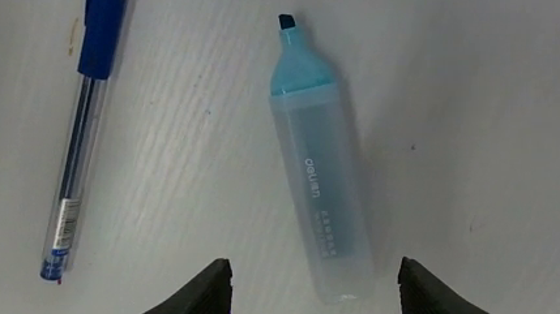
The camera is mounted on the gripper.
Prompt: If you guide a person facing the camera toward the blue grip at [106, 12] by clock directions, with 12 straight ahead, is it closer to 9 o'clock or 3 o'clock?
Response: 3 o'clock

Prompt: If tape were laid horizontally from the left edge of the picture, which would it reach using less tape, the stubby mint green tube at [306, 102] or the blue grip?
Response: The blue grip

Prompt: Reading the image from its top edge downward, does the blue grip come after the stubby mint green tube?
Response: No

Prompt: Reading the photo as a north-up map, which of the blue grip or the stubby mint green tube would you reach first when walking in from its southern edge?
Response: The stubby mint green tube

